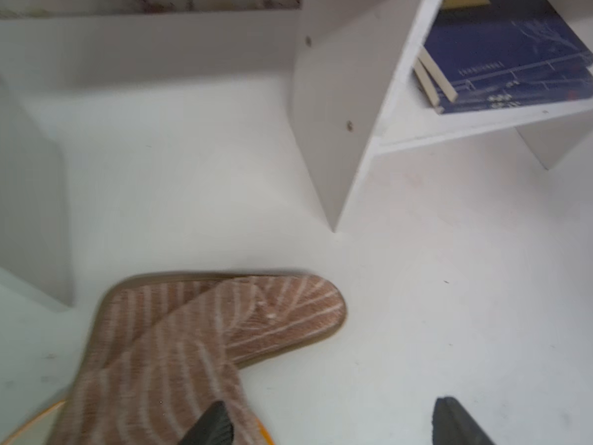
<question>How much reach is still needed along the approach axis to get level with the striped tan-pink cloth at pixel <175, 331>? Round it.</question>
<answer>5 inches.</answer>
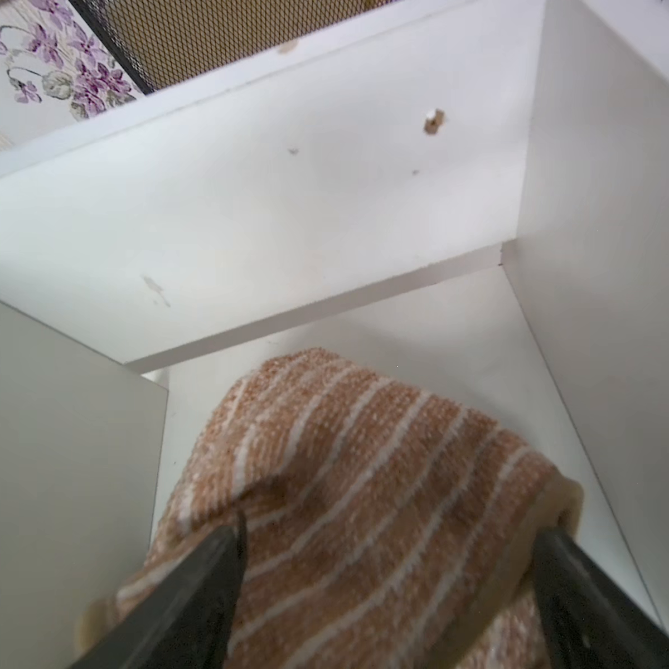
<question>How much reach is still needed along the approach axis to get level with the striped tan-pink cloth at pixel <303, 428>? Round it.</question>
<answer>1 inch.</answer>
